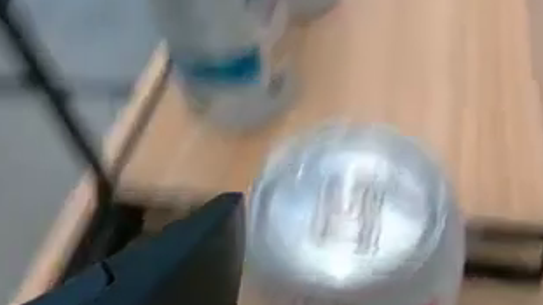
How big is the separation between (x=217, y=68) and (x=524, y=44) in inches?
7.28

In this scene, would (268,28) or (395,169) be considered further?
(268,28)

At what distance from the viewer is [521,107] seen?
0.288 m

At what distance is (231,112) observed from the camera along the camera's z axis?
11.74 inches

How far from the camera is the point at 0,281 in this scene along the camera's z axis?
1.271 meters

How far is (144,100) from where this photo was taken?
0.335 m

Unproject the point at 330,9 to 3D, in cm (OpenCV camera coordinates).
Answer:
(4.0, -9.6, 37.4)

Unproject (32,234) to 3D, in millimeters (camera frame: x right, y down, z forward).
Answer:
(-524, 180, 1346)

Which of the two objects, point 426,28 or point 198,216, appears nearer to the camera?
point 198,216

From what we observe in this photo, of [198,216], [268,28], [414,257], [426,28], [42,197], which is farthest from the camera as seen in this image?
[42,197]

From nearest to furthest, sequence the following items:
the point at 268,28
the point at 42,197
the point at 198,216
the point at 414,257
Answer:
the point at 198,216 < the point at 414,257 < the point at 268,28 < the point at 42,197

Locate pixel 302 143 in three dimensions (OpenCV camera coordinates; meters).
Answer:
(0.010, -0.003, 0.181)

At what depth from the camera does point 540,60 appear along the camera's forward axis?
381mm

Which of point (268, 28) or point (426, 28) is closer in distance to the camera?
point (268, 28)

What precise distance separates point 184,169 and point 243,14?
3.52 inches

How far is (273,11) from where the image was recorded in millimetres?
261

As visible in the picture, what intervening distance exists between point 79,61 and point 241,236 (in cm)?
177.6

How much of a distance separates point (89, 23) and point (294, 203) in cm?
188.5

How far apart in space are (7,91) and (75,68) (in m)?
0.191

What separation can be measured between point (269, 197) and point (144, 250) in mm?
91

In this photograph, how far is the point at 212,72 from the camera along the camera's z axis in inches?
10.93

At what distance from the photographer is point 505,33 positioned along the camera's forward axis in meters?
0.331

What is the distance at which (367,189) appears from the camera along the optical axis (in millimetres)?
168
